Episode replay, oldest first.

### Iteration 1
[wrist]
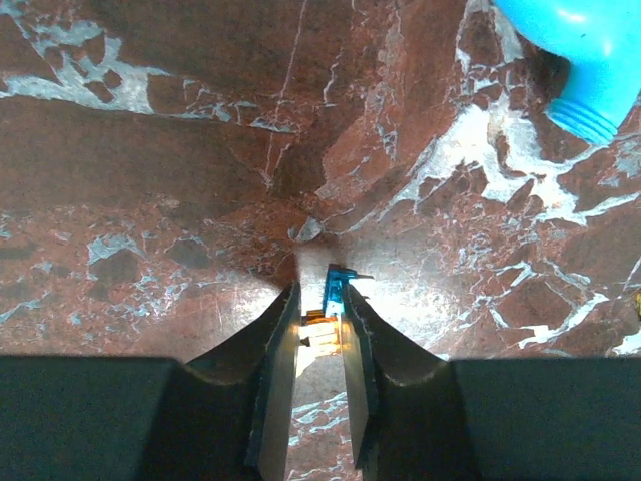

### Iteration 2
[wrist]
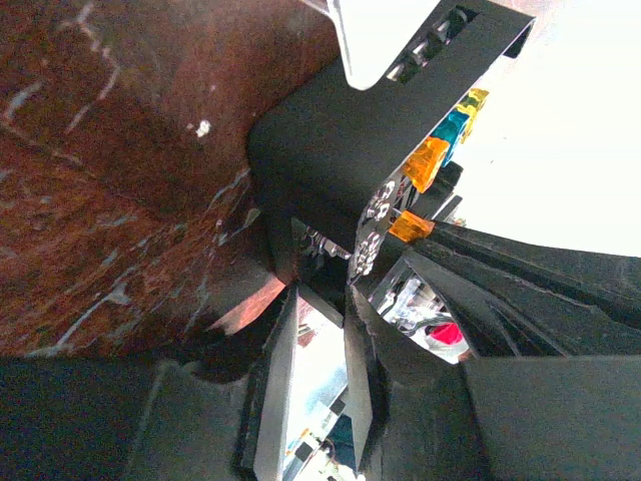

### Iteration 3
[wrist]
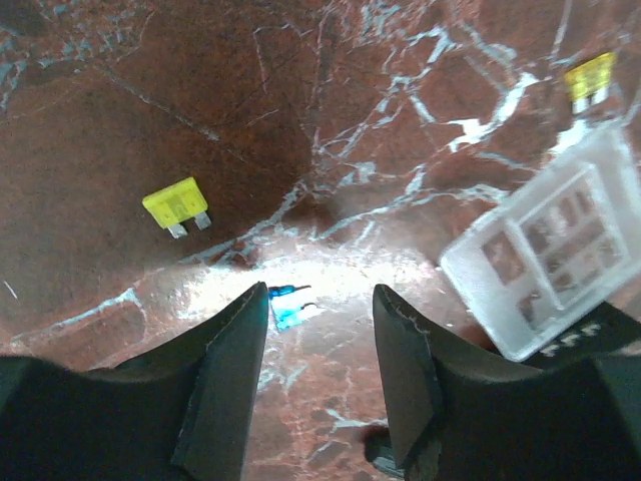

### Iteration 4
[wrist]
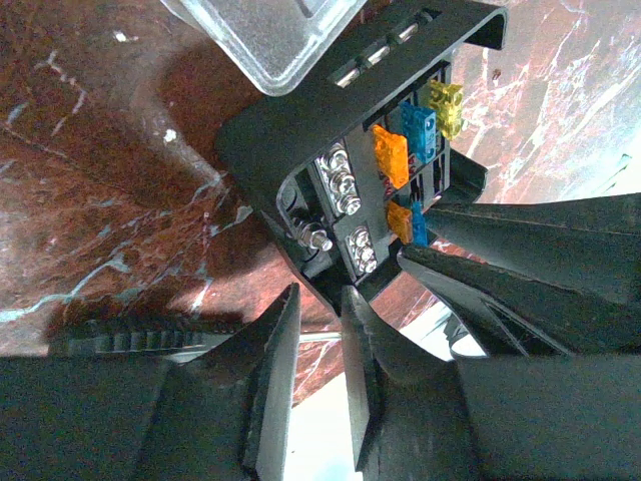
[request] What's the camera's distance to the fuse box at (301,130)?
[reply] I'd estimate 9.7 centimetres.
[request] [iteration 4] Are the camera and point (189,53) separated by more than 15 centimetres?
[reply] No
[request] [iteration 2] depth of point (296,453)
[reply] Close to 69.6 centimetres.
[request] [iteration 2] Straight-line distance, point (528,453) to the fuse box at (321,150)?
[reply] 6.4 centimetres or so.
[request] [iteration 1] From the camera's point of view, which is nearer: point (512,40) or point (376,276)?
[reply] It looks like point (512,40) is nearer.
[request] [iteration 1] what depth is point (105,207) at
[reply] Roughly 13.0 centimetres from the viewpoint.
